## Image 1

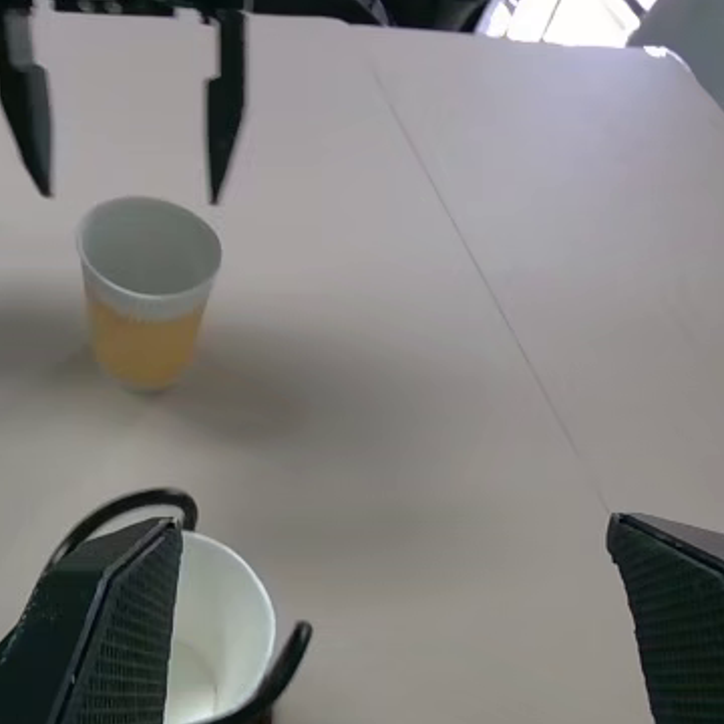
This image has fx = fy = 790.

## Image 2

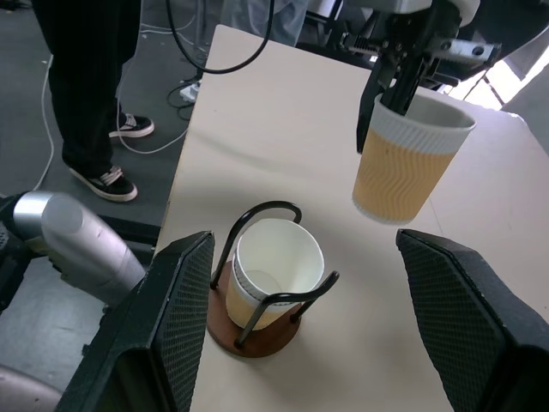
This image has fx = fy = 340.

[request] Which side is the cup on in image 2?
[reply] Right
